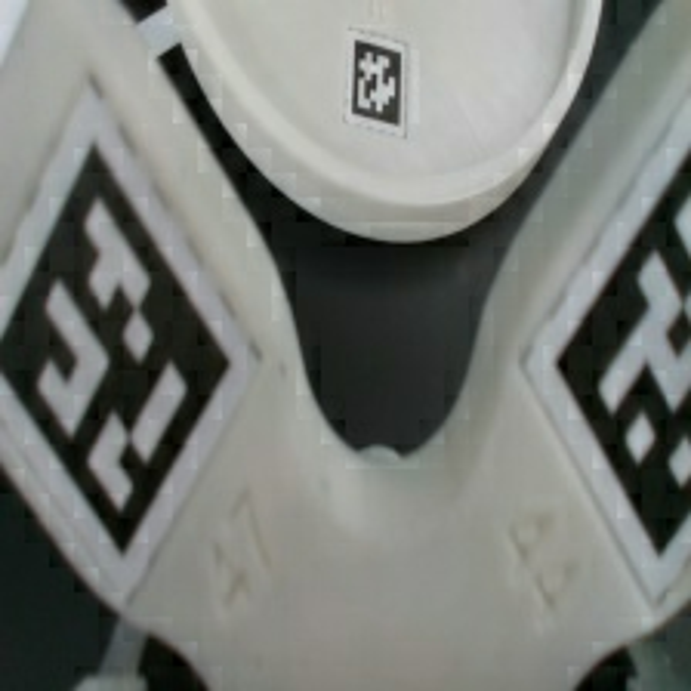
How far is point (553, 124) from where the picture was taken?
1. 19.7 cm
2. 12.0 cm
1
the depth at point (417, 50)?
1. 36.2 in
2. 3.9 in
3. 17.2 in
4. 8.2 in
4
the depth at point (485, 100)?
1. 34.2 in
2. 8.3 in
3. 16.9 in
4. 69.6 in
2
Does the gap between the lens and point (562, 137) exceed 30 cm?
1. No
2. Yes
1
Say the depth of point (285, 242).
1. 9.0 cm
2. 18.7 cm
2
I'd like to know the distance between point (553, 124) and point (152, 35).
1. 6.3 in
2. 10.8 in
1
